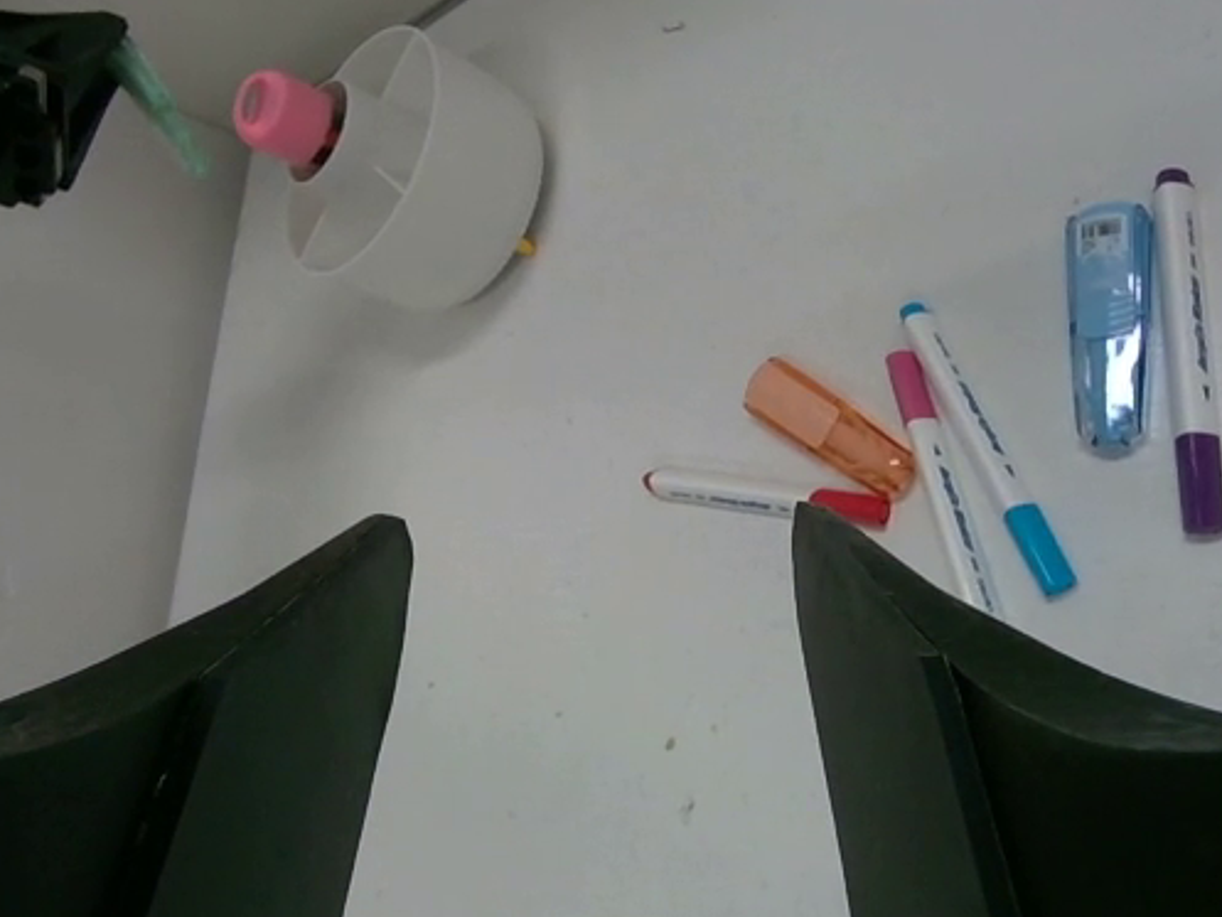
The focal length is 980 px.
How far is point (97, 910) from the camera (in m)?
0.064
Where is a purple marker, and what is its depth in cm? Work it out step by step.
Position in the image: (1183, 293)
Edges: (1171, 171), (1206, 538)
Size in the image = √((1206 - 1171)² + (538 - 171)²) = 369 px
Real size ≈ 12.4 cm
Depth = focal length · real size / size in the image = 980 · 12.4 / 369 = 32.9 cm
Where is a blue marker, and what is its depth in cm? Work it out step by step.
Position in the image: (977, 433)
Edges: (907, 305), (1064, 592)
Size in the image = √((1064 - 907)² + (592 - 305)²) = 327 px
Real size ≈ 12.3 cm
Depth = focal length · real size / size in the image = 980 · 12.3 / 327 = 36.9 cm
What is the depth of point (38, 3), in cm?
77.3
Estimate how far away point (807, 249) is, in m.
0.433
